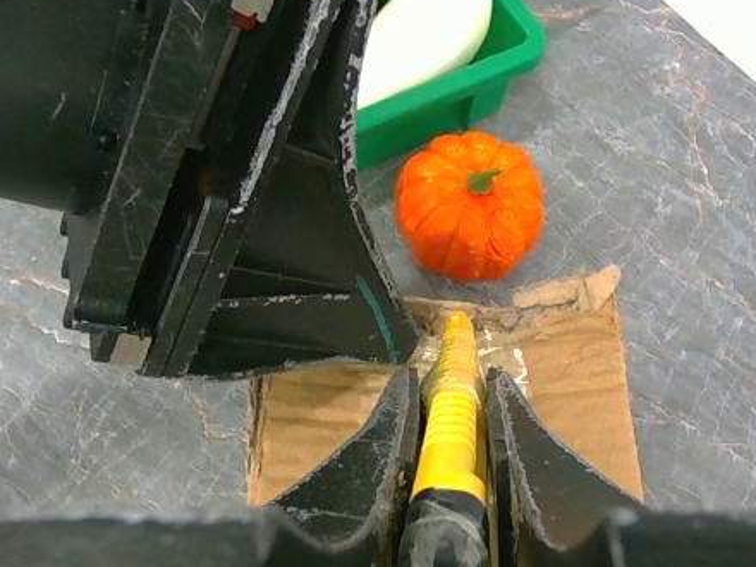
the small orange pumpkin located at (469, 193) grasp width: 7 cm.
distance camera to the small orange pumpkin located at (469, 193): 33 cm.
